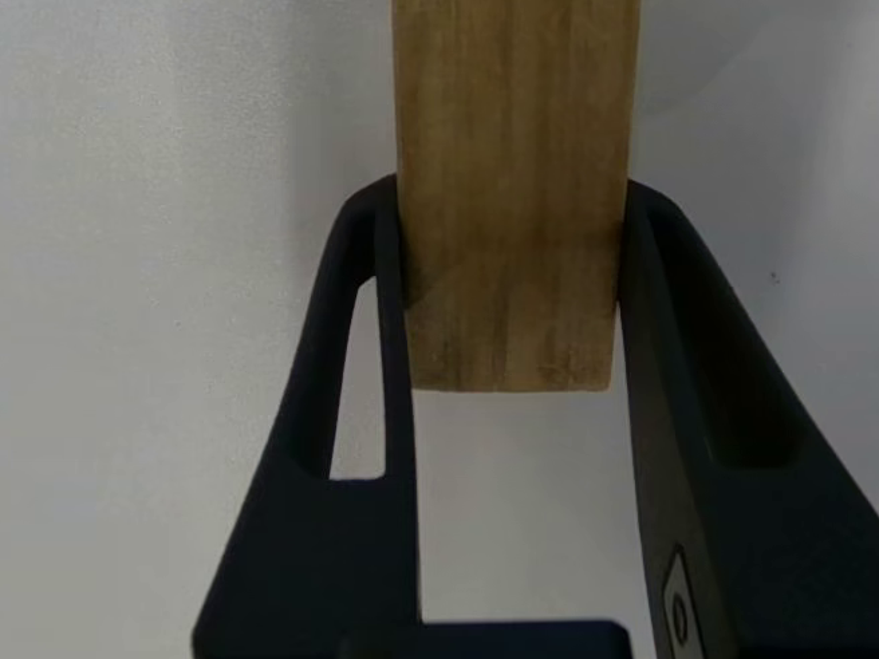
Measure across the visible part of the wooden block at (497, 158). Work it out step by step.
Actual size ≈ 2.7 cm
Opposite edges: (398, 158), (627, 158)
Size in the image = 627 − 398 = 229 px
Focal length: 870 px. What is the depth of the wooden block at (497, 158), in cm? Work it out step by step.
Distance = focal length × actual size / size in the image = 870 × 2.7 / 229 = 10.3 cm
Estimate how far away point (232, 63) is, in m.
0.125
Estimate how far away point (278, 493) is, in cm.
7.4
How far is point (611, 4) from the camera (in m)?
0.096
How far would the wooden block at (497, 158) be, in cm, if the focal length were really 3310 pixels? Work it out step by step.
Distance = focal length × actual size / size in the image = 3310 × 2.7 / 229 = 39.0 cm
